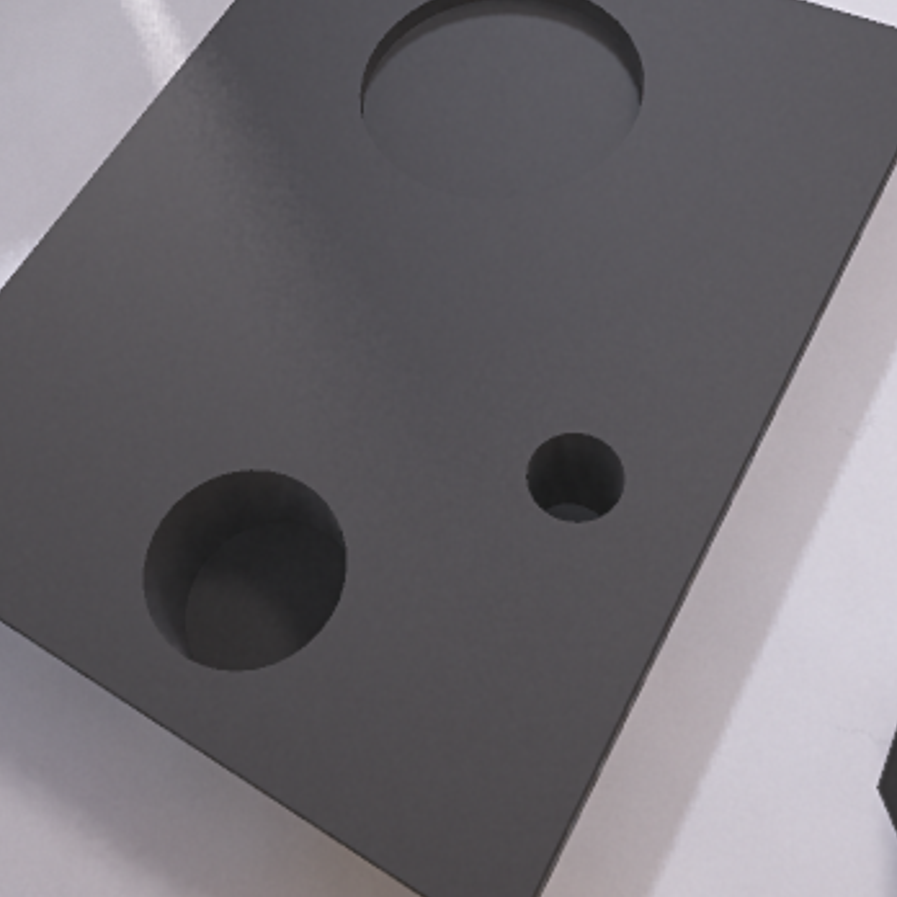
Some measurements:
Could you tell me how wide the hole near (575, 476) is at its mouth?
15 millimetres.

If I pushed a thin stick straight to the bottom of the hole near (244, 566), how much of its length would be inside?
25 millimetres.

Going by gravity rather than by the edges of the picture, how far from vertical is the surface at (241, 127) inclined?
90°.

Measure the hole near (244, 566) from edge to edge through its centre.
33 millimetres.

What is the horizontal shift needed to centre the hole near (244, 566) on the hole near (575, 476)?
55 millimetres.

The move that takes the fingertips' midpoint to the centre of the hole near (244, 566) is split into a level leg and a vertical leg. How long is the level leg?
49 millimetres.

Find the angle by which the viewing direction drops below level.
66°.

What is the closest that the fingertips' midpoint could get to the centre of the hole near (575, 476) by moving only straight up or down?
54 millimetres.

